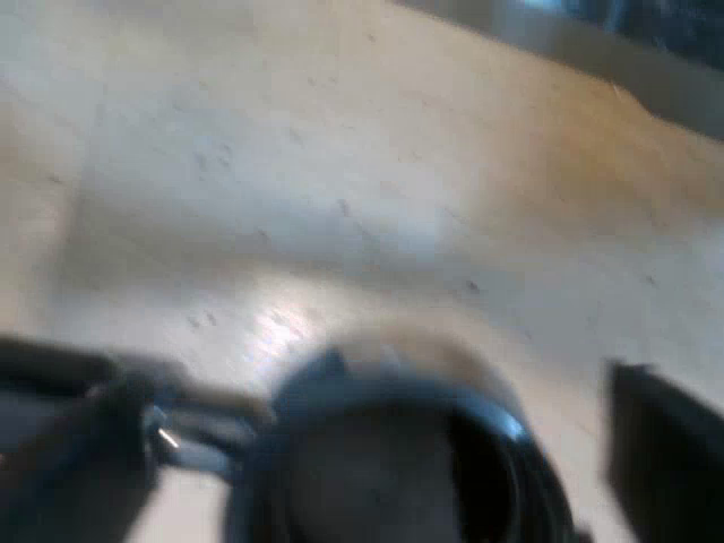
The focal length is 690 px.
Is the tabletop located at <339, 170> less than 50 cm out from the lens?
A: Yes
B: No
A
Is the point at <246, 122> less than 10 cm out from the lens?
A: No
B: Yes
A
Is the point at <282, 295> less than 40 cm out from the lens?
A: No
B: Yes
B
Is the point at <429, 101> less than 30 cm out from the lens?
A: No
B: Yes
B
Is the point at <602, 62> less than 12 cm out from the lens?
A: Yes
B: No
B
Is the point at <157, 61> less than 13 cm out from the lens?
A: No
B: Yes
A
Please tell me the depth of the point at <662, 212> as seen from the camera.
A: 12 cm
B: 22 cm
B
